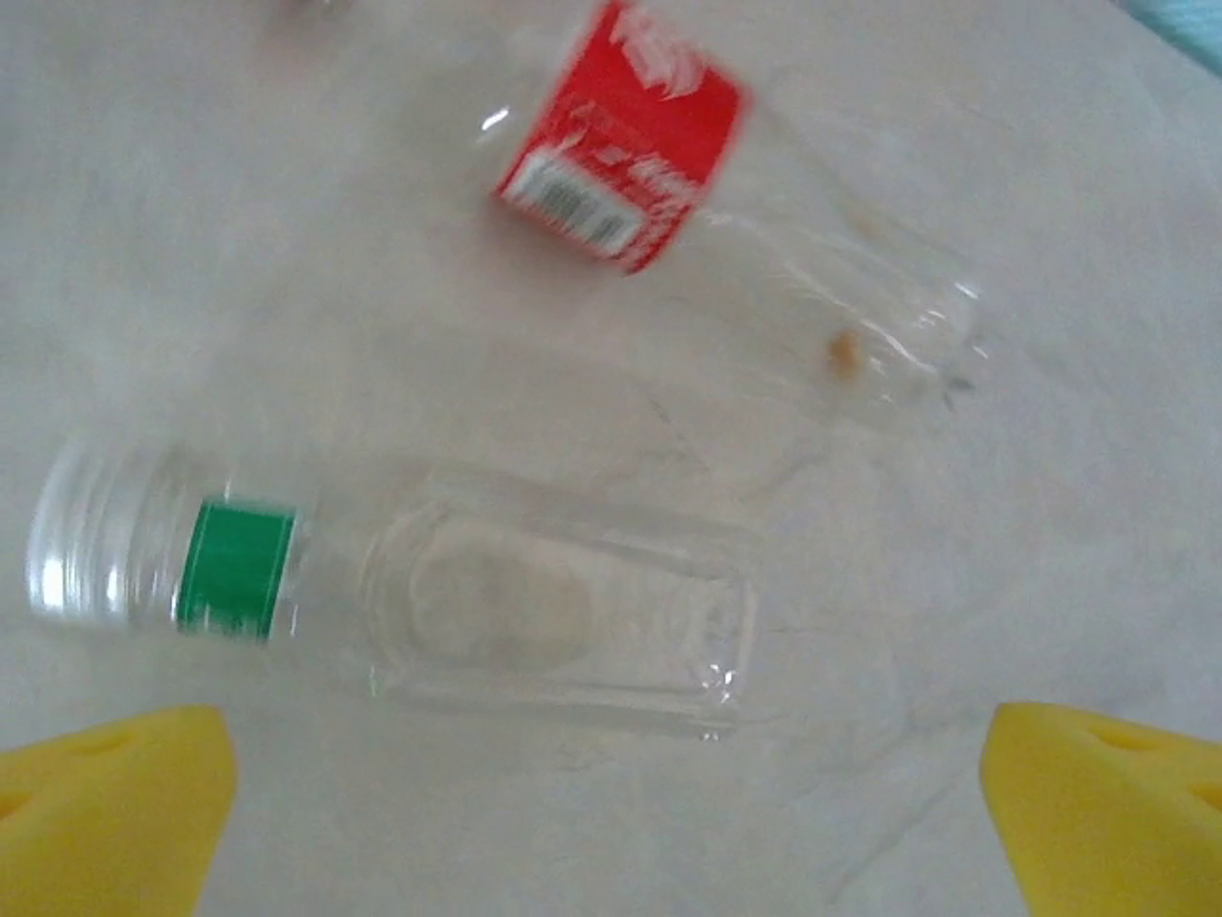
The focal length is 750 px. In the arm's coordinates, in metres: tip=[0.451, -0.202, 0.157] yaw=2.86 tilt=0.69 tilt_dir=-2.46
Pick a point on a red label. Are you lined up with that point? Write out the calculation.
Red label: at (625, 148)
Spot straight below the gripper: (406, 627)
Offset right in the picture: about 0.040 m
Offset up in the picture: about 0.121 m
Picture right, in the arm's axes = (cos(yaw), sin(yaw)) = (cos(2.86), sin(2.86)) = (-0.961, 0.278)
Picture up, in the arm's axes = (-sin(yaw), cos(yaw)) = (-0.278, -0.961)
Move = offset right * picture right + offset up * picture up = 0.040 * (-0.961, 0.278) + 0.121 * (-0.278, -0.961) = (-0.072, -0.105) m
New position = tip + move = (0.451, -0.202) + (-0.072, -0.105) = (0.379, -0.307) m
Distance to move = sqrt((-0.072)^2 + (-0.105)^2) = 0.127 m
Lined up (within 0.02 m)? 0.127 >= 0.02, so no
